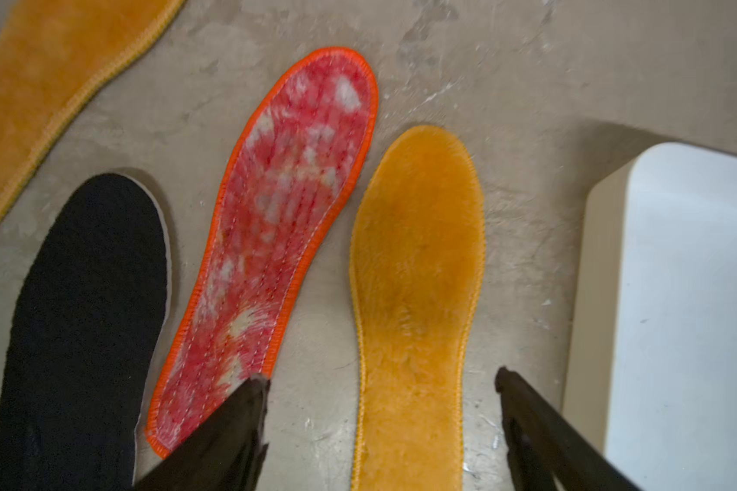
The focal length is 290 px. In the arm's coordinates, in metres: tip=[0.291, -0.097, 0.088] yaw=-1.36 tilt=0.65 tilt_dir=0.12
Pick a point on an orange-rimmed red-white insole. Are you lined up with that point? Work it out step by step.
Orange-rimmed red-white insole: pixel (297, 159)
Spot straight below the gripper: (379, 344)
Offset right in the image ≈ -0.051 m
Offset up in the image ≈ 0.102 m
Image right, in the arm's axes = (cos(yaw), sin(yaw)) = (cos(-1.36), sin(-1.36)) = (0.209, -0.978)
Image up, in the arm's axes = (-sin(yaw), cos(yaw)) = (0.978, 0.209)
Move = offset right × image right + offset up × image up = -0.051 × (0.209, -0.978) + 0.102 × (0.978, 0.209) = (0.089, 0.071) m
Target = tip + move = (0.291, -0.097) + (0.089, 0.071) = (0.380, -0.026) m
Distance to move = √(0.089² + 0.071²) = 0.114 m
Lined up (within 0.02 m)? 0.114 ≥ 0.02, so no
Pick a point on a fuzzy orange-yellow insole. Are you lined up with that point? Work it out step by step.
Fuzzy orange-yellow insole: pixel (418, 230)
Spot straight below the gripper: (379, 344)
Offset right in the image ≈ 0.022 m
Offset up in the image ≈ 0.061 m
Image right, in the arm's axes = (cos(yaw), sin(yaw)) = (cos(-1.36), sin(-1.36)) = (0.209, -0.978)
Image up, in the arm's axes = (-sin(yaw), cos(yaw)) = (0.978, 0.209)
Move = offset right × image right + offset up × image up = 0.022 × (0.209, -0.978) + 0.061 × (0.978, 0.209) = (0.064, -0.009) m
Target = tip + move = (0.291, -0.097) + (0.064, -0.009) = (0.355, -0.106) m
Distance to move = √(0.064² + (-0.009)²) = 0.065 m
Lined up (within 0.02 m)? 0.065 ≥ 0.02, so no
